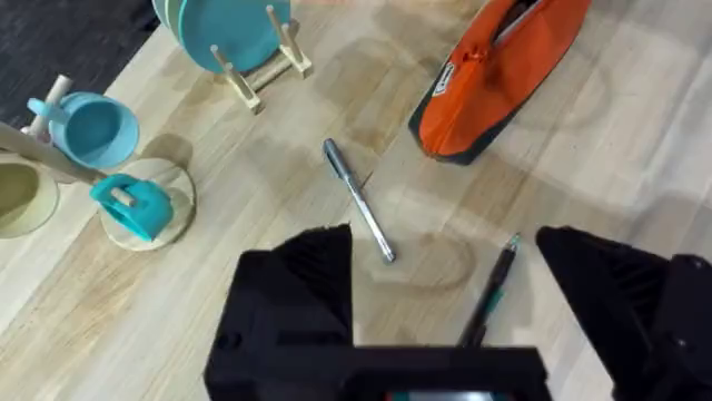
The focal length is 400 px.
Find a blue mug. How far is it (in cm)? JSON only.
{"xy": [92, 121], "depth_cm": 31.9}
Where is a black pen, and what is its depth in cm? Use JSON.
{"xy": [473, 334], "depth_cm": 36.8}
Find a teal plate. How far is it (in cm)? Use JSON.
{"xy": [228, 23], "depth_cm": 39.2}
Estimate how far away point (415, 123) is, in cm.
41.7
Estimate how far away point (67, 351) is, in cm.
40.4
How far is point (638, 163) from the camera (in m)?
0.395
